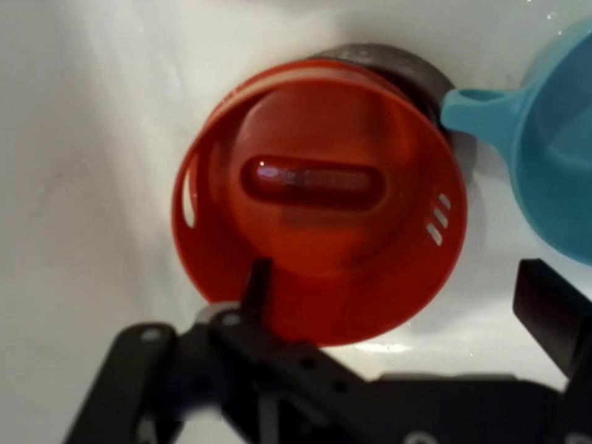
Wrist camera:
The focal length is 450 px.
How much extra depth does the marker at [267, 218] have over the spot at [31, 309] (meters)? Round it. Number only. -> not in frame
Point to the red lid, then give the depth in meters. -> [311, 240], 0.24 m
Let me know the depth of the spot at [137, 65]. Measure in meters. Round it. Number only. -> 0.22
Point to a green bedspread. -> no green bedspread visible
